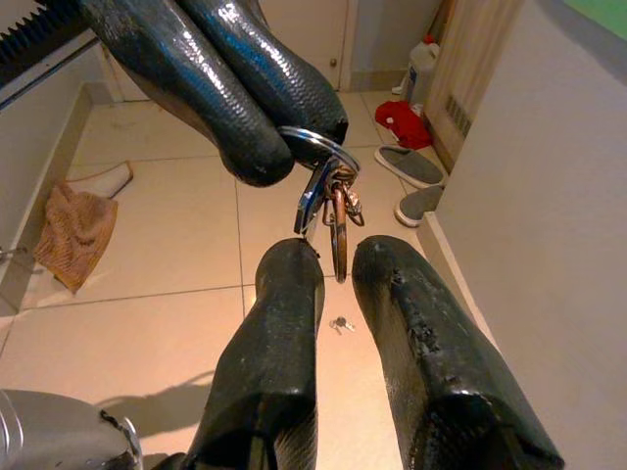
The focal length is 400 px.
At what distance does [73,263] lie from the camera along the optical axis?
98.9 cm

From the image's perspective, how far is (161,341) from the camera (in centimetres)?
87.7

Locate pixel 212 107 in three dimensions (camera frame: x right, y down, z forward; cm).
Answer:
(-2.2, -2.7, 8.4)

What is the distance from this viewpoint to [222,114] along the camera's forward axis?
0.084 meters

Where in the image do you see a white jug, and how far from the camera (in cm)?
(424,67), 122.5 cm

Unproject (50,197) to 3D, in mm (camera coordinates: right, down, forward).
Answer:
(-755, -95, 1117)

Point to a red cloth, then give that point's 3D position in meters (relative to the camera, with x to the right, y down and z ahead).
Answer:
(404, 122), at (0.289, -0.345, 1.257)

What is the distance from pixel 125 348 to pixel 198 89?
0.924m

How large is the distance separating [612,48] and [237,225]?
2.809 feet

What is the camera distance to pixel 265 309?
68 millimetres

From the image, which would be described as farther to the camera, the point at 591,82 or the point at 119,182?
the point at 119,182

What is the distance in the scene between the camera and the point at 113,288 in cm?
95.7

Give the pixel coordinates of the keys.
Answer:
(331,210)

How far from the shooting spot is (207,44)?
0.285 feet

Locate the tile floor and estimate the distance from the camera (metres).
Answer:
(147, 333), 0.889 metres

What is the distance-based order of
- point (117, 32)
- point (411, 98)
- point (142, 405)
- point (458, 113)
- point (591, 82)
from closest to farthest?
point (117, 32), point (591, 82), point (142, 405), point (458, 113), point (411, 98)

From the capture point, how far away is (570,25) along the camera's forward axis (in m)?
0.547

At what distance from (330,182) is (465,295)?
0.855 metres

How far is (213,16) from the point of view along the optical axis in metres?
0.088

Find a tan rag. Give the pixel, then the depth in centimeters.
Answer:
(72,230), 104.5 centimeters

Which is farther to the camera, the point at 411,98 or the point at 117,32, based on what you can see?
the point at 411,98

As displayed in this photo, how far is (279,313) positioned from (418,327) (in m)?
0.023
